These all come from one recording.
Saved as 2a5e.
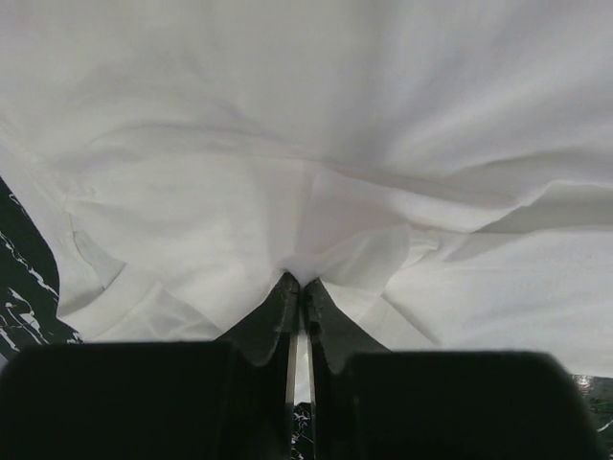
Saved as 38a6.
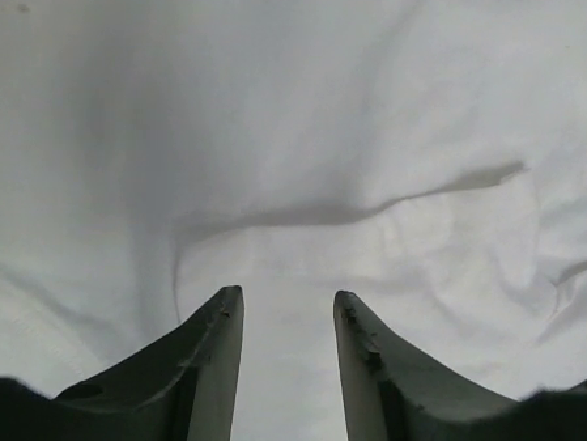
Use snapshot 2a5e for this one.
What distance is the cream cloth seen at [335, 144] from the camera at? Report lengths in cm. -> 15
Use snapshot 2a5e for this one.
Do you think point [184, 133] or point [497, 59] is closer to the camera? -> point [497, 59]
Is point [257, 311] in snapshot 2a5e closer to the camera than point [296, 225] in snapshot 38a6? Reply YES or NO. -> YES.
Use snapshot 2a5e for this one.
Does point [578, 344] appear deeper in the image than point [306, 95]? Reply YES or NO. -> YES.
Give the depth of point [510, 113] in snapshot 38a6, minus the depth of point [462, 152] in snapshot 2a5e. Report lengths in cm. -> 8
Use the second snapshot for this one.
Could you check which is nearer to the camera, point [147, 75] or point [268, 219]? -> point [147, 75]
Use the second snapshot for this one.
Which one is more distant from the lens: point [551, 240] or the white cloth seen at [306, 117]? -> point [551, 240]
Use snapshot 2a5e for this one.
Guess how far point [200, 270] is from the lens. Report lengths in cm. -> 22
